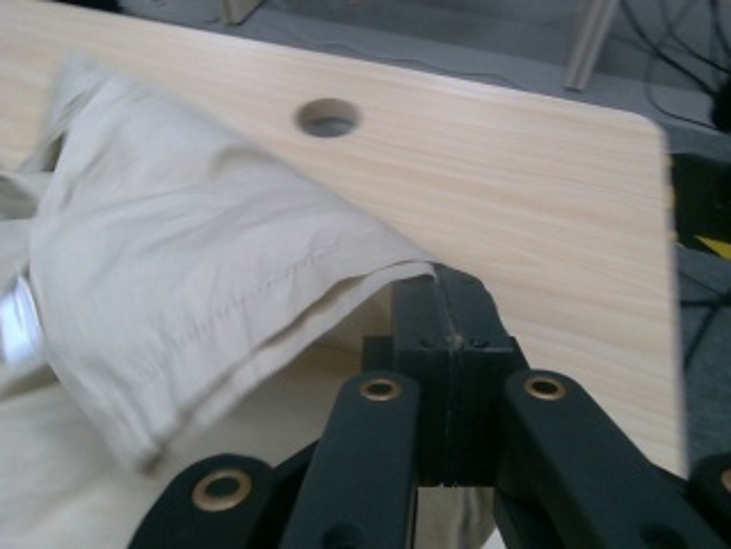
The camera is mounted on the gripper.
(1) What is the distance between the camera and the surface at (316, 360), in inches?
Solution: ~9.8 inches
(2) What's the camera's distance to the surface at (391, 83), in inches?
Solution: ~16.2 inches
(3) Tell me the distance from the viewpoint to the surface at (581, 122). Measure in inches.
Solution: ~14.9 inches
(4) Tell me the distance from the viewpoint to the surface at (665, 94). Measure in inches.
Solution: ~60.3 inches
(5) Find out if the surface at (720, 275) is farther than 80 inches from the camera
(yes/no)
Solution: no
